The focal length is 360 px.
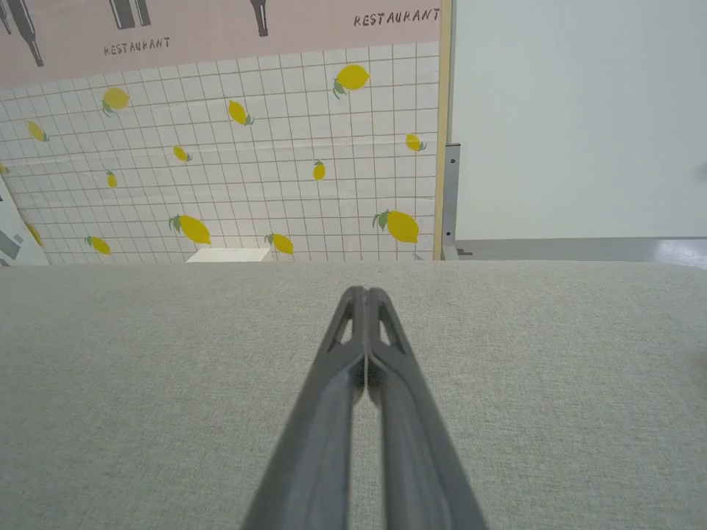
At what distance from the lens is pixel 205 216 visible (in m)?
1.027

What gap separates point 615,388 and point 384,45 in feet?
2.518

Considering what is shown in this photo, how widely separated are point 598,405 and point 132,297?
45.5 centimetres

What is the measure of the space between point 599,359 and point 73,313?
0.507 metres

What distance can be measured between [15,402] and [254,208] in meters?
0.763

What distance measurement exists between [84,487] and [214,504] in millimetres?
86

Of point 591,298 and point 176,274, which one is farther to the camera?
point 176,274

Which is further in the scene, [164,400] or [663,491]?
[164,400]

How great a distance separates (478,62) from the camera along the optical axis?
90.5 centimetres

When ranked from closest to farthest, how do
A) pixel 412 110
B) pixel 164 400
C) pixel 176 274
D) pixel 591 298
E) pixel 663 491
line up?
pixel 663 491 → pixel 164 400 → pixel 591 298 → pixel 176 274 → pixel 412 110

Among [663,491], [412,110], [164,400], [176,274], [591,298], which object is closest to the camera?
[663,491]

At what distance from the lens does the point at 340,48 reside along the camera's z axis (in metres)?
0.778

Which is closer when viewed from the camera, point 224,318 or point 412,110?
point 224,318

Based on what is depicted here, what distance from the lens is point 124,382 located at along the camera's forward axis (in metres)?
0.284

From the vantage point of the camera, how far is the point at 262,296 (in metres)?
0.385

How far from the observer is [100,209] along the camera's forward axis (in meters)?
1.064

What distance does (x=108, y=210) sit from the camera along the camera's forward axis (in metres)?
1.063

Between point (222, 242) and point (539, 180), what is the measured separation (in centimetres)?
93.3

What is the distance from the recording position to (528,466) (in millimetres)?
199

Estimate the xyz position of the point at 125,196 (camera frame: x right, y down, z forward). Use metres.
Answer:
(-0.661, -0.198, 1.031)

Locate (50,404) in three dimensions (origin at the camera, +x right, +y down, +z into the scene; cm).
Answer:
(-23.4, 10.8, 27.0)

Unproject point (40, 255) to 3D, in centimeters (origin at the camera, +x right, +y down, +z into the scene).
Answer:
(-106.0, -3.1, 118.7)

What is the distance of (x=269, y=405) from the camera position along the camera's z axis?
0.252 meters
